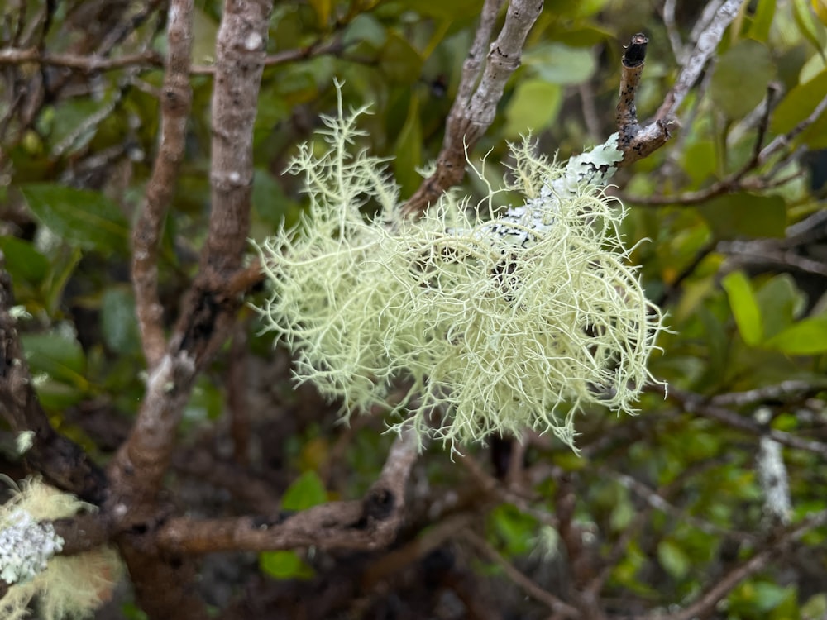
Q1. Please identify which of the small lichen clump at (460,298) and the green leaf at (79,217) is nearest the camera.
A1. small lichen clump

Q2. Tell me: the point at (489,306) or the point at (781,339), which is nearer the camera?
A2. point at (489,306)

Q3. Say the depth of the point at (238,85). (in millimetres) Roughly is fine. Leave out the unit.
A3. 238

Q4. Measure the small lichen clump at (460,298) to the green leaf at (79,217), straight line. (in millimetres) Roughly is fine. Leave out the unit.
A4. 136

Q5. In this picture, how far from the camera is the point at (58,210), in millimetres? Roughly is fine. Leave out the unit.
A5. 292

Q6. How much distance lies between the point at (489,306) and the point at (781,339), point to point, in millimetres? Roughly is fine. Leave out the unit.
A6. 127

